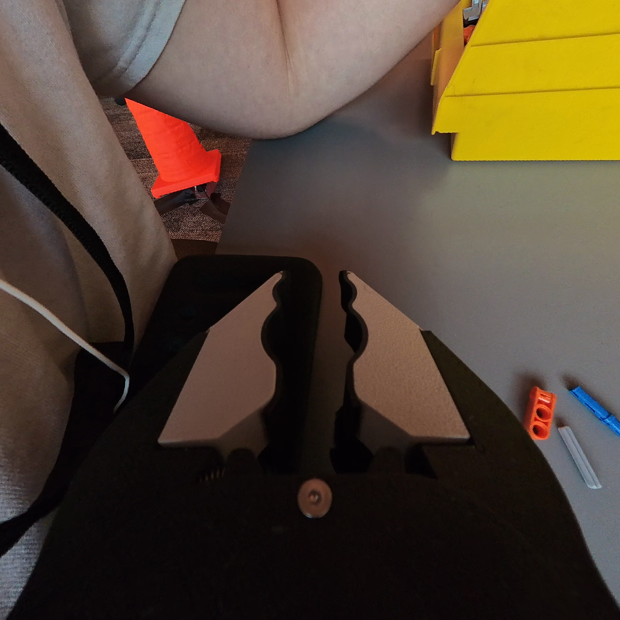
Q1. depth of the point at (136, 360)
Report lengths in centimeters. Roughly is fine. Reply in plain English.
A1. Around 16 centimeters.

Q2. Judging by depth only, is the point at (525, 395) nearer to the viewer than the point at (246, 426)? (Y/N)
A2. N.

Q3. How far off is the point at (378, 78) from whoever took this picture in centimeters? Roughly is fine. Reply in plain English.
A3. Estimated at 21 centimeters.

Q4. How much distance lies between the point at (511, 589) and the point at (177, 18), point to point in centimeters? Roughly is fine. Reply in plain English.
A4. About 25 centimeters.

